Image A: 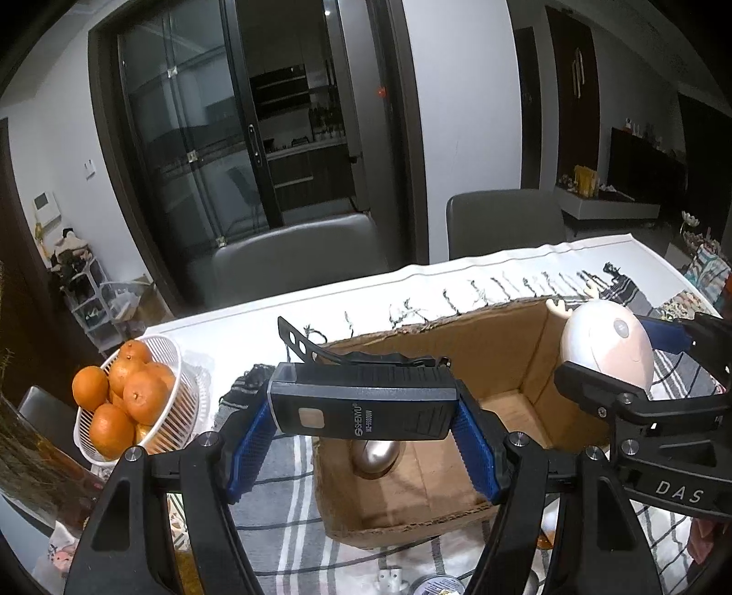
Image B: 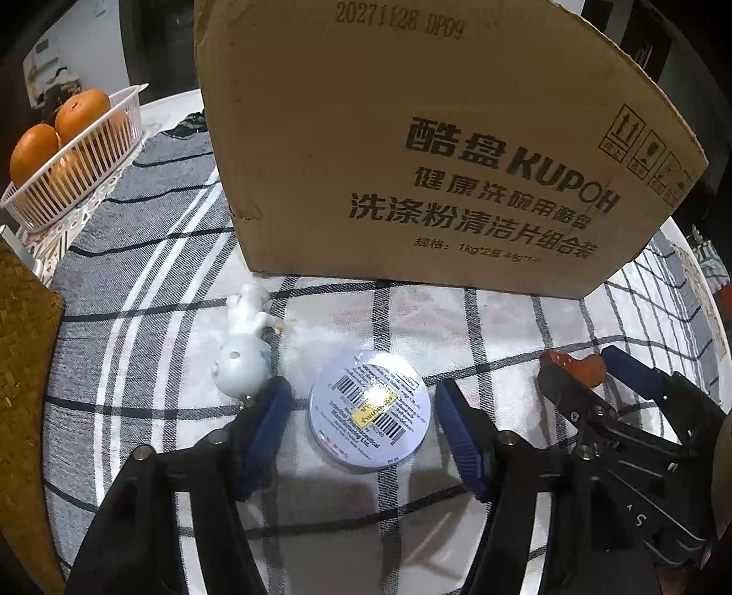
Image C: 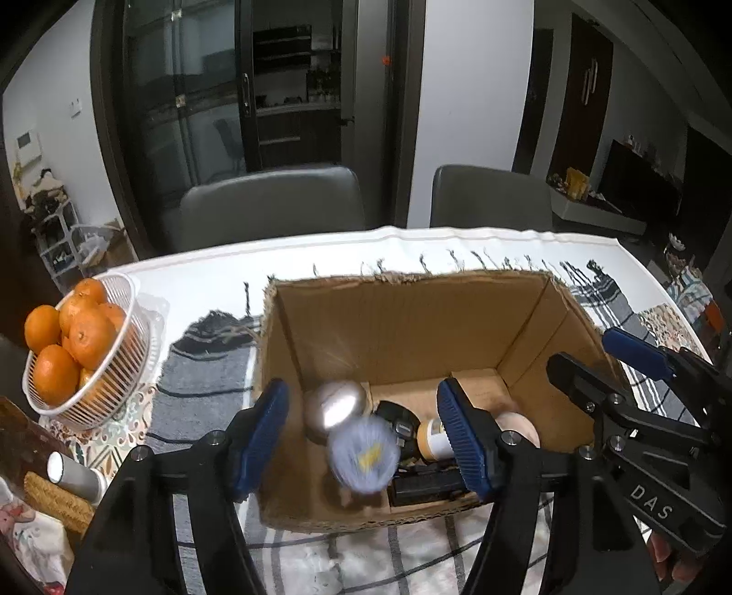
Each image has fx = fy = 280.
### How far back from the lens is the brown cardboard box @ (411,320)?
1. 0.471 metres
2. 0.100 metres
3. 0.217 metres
3.

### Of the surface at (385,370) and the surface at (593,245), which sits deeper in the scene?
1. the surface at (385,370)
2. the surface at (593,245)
2.

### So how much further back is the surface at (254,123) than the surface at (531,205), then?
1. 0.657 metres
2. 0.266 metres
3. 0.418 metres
3.

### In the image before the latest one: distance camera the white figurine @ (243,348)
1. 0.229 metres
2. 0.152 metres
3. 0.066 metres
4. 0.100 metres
4.

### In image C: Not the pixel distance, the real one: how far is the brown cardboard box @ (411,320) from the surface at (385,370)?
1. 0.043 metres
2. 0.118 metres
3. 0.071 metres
3.

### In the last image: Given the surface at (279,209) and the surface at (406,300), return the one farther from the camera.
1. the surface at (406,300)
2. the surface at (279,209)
2.

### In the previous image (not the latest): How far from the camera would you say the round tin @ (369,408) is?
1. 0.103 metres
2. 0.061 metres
1.

